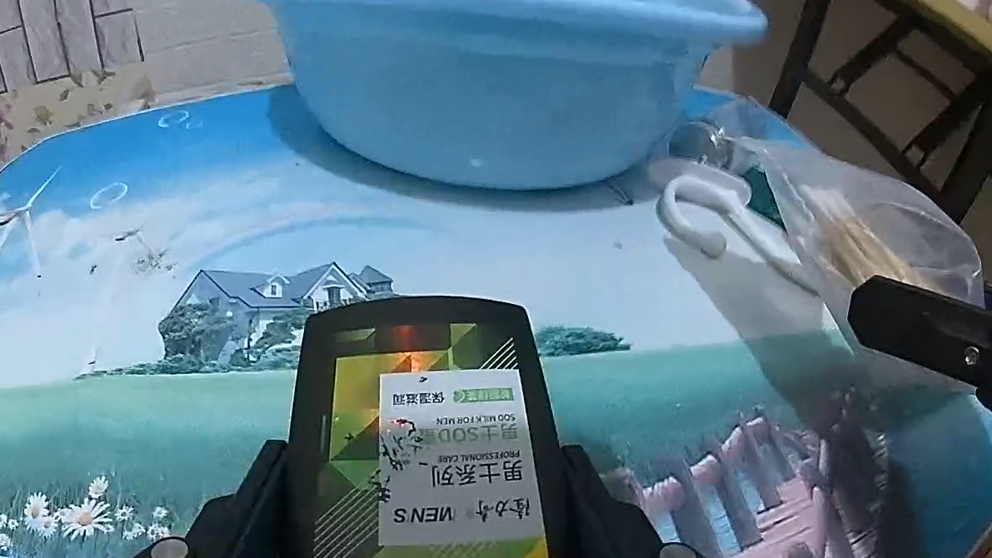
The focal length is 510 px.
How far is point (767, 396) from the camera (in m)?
0.14
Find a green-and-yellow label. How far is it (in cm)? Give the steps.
Position in the image: (417, 453)
Endpoints: (320, 473), (532, 459)
Size in the image = √((532 − 320)² + (473 − 459)²) = 212 px
Physical size ≈ 4.3 cm
Distance from the camera = focal length × physical size ÷ size in the image = 510 × 4.3 ÷ 212 = 10.3 cm
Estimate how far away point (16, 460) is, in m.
0.12
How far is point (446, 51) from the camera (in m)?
0.14
